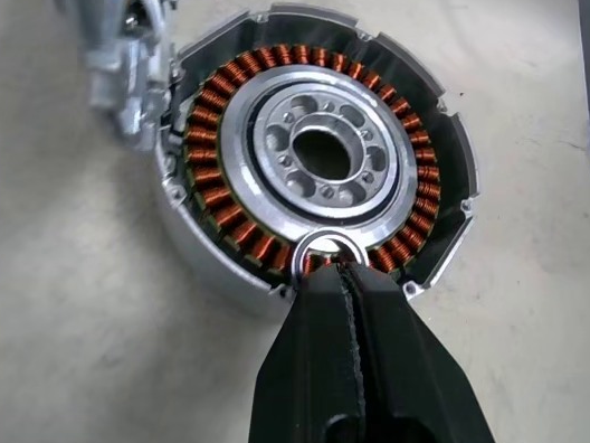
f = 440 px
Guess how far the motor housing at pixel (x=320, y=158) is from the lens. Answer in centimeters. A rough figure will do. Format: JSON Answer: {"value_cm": 14}
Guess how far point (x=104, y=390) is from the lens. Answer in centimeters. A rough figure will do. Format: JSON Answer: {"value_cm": 10}
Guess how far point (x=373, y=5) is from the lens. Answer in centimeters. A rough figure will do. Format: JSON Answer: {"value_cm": 20}
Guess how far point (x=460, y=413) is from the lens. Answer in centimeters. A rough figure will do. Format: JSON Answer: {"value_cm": 6}
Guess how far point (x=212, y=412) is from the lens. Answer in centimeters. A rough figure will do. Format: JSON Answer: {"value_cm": 11}
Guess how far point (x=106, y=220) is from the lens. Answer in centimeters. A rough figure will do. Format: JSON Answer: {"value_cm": 12}
